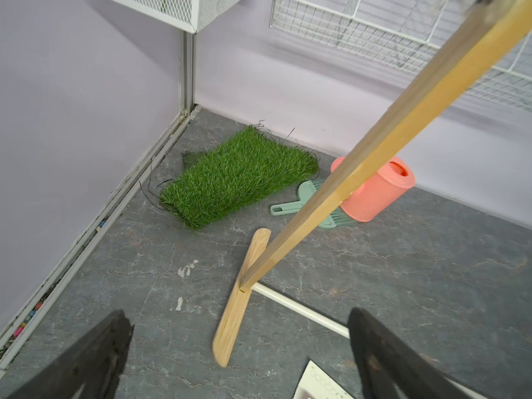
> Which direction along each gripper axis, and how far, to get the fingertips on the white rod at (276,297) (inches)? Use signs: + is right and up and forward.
2.7, -8.3, 7.6
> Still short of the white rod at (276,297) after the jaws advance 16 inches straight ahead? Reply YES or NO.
NO
